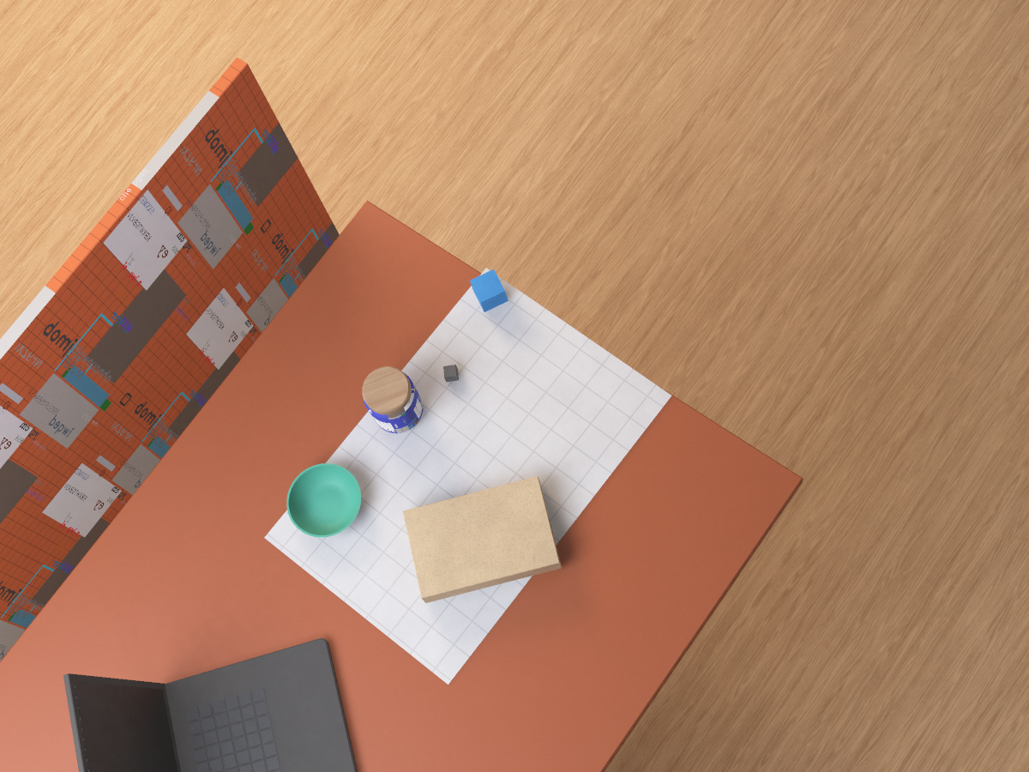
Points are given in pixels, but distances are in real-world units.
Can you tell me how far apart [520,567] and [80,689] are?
0.591 metres

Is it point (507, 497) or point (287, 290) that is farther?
point (287, 290)

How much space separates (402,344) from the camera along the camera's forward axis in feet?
7.171

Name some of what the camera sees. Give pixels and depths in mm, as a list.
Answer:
- jar [392,400]: 2053 mm
- bowl [323,500]: 2116 mm

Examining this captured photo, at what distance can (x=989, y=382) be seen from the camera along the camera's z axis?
284.7 cm

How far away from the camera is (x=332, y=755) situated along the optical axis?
1992 millimetres

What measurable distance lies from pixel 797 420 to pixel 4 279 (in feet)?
5.540

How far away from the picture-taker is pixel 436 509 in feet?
6.756

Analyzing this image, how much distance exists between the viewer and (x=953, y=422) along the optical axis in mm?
2829

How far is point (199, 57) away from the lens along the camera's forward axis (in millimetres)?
3286

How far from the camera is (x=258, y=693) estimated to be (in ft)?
6.658

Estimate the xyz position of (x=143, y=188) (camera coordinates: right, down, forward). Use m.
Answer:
(-0.512, -0.273, 2.046)

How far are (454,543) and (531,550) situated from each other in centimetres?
10.6

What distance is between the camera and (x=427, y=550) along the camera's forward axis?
204.2 centimetres

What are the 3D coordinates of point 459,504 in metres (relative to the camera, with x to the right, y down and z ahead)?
(-0.077, 0.165, 2.058)

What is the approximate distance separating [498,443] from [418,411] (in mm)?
124

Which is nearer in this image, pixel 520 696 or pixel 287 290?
pixel 520 696

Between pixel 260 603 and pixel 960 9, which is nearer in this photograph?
pixel 260 603
